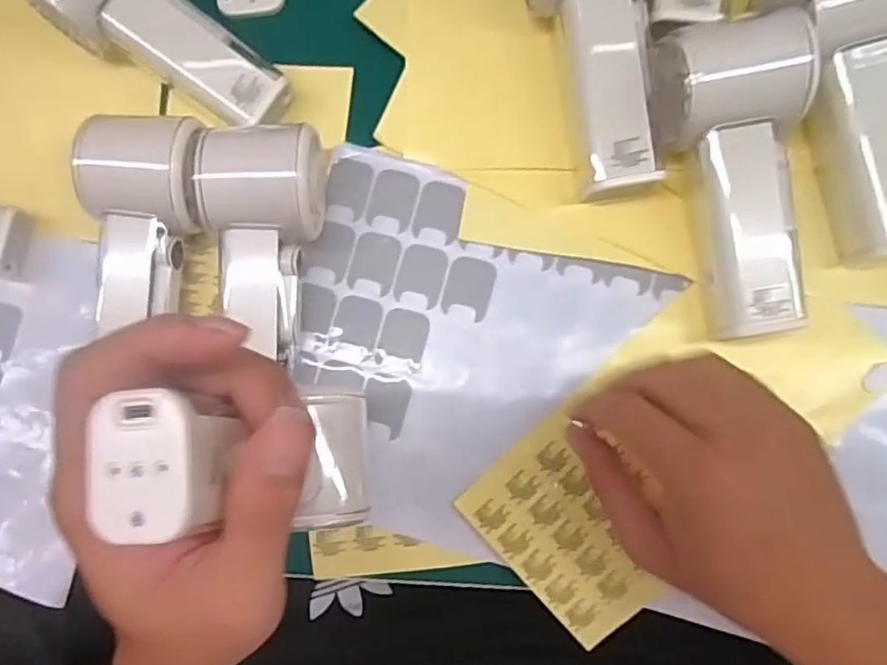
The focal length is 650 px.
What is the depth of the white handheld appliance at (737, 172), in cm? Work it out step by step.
Edge pixels: (733, 19), (733, 340)
Physical size ≈ 15.6 cm
Size in the image = 340 − 19 = 321 px
Distance from the camera = focal length × physical size / size in the image = 650 × 15.6 / 321 = 31.6 cm
